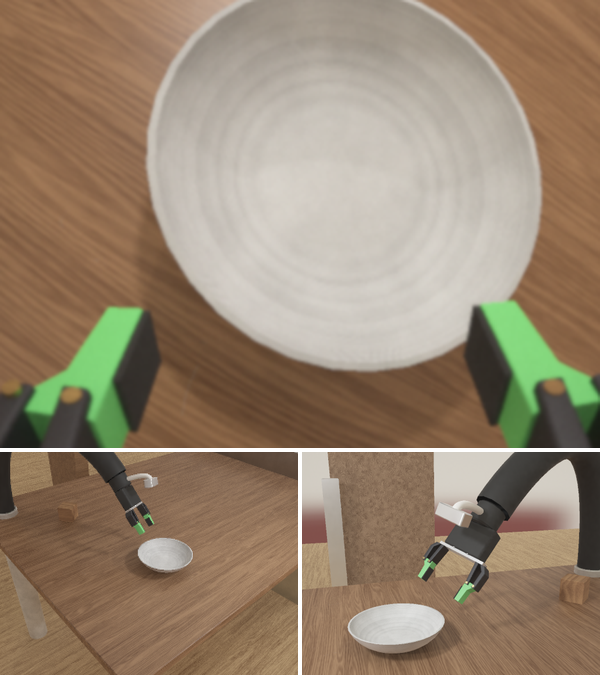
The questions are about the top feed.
Prompt: What move in the plane perpendicular to the gripper's axis makes the tool tip face the bowl at [342, 173] head-on?
Response: right by 0.015 m, up by 0.001 m

Prompt: Find the depth of the bowl at [342, 173].
(a) 0.235 m (b) 0.357 m
Response: (a)

